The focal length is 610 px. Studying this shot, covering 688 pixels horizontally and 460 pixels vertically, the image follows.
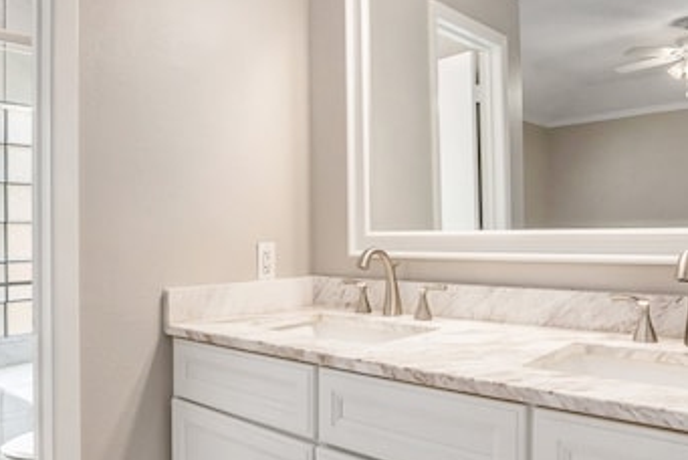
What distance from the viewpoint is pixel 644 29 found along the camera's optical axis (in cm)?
140

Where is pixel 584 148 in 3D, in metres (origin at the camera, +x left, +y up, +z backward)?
(-0.60, 0.20, -1.52)

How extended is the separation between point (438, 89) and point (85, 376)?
1229 mm

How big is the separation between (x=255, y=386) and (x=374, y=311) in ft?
1.82

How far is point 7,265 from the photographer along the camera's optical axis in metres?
2.76

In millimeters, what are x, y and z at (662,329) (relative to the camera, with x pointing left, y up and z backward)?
(-701, -220, -1338)

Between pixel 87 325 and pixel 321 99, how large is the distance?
103cm

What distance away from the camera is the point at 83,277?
4.88 ft

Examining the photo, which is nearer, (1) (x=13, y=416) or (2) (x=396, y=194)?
(2) (x=396, y=194)

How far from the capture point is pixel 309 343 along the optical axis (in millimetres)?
1314

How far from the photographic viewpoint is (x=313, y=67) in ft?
6.76

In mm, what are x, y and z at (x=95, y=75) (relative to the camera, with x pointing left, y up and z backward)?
(617, 383, -1514)

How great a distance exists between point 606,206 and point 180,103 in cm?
115

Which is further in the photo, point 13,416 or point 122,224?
point 13,416

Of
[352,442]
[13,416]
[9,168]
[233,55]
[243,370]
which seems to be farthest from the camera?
[9,168]

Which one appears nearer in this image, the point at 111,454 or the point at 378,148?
the point at 111,454

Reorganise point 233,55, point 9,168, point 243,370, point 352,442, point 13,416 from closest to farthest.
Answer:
1. point 352,442
2. point 243,370
3. point 233,55
4. point 13,416
5. point 9,168

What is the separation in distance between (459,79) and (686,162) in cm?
65

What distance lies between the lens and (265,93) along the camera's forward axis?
1920 mm

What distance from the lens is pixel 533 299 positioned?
155 centimetres

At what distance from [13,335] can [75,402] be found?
1.54 metres

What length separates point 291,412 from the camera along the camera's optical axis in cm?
132

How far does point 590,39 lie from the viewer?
58.8 inches
